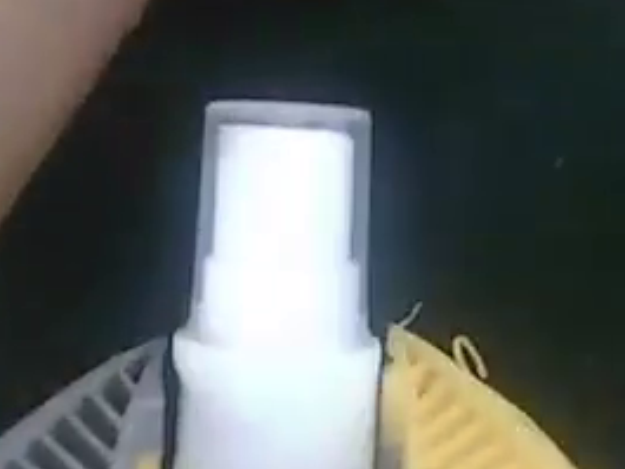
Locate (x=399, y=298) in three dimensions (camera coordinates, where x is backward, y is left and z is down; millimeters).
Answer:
(-127, -10, 8)

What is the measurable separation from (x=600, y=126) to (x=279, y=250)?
4.0cm

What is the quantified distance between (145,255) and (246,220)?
0.021 metres

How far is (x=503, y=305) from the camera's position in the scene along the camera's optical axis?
4.98 inches

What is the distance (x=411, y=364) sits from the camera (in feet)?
0.396

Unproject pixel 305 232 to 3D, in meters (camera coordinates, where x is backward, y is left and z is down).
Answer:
(-0.114, 0.001, 0.000)

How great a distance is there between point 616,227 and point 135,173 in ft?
0.187

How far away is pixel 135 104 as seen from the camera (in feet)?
0.419

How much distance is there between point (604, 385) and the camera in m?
0.127

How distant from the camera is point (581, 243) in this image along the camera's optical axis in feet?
0.408

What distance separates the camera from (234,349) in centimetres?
11.5

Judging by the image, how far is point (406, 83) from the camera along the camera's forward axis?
0.124 metres

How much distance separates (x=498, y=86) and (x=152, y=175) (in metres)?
0.042

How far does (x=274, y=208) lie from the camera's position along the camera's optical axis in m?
0.114

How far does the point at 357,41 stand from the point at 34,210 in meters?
0.044

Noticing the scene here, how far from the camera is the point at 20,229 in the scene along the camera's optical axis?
0.131 m

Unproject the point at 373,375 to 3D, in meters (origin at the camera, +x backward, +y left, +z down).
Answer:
(-0.120, -0.007, 0.016)
